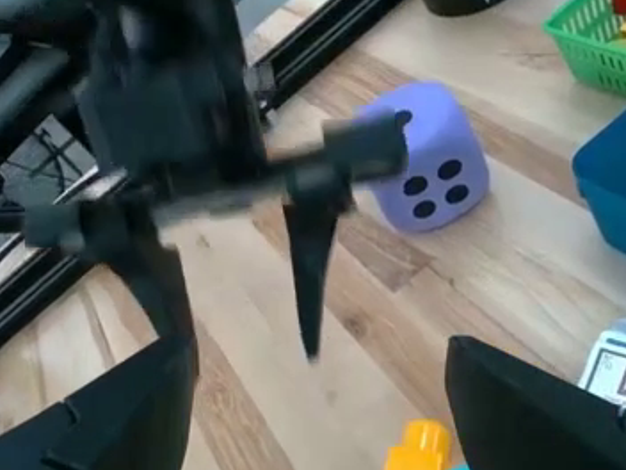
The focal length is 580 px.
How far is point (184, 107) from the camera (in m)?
0.208
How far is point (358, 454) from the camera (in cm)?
36.9
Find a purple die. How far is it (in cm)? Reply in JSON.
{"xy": [438, 189], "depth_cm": 40.7}
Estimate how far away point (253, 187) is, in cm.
26.6
